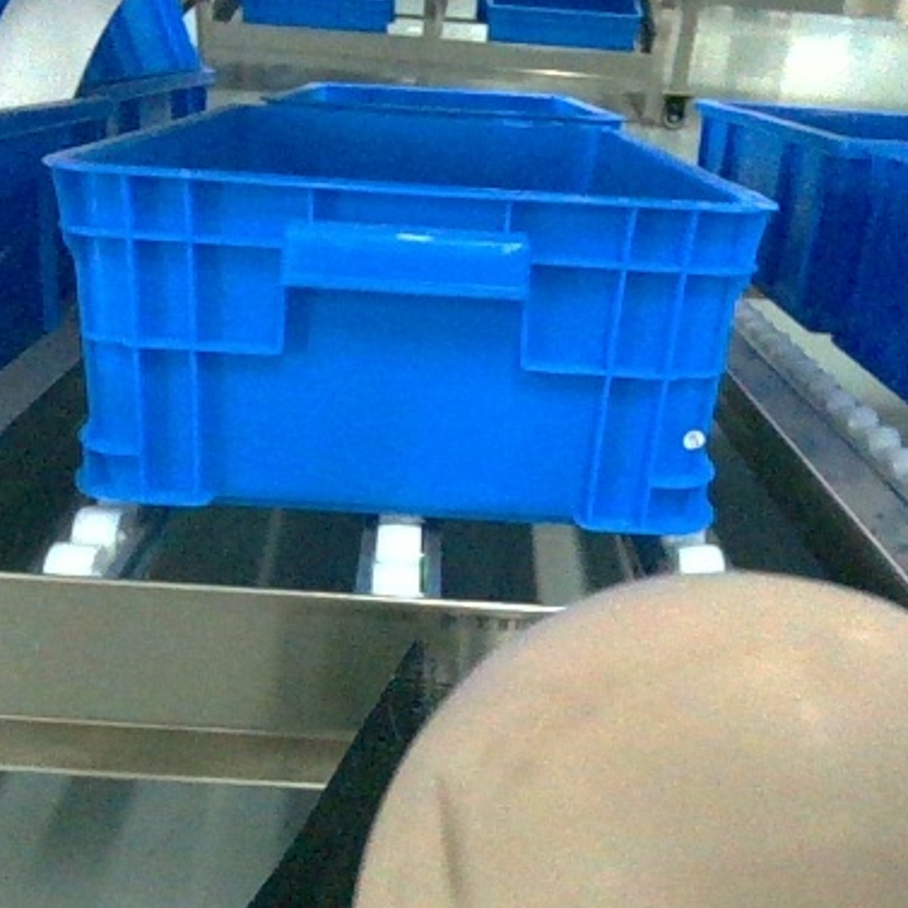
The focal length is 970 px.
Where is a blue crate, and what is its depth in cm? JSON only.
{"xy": [343, 314], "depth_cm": 42.6}
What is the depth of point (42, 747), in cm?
39.8
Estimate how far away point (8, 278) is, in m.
0.627
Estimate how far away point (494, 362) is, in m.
0.437
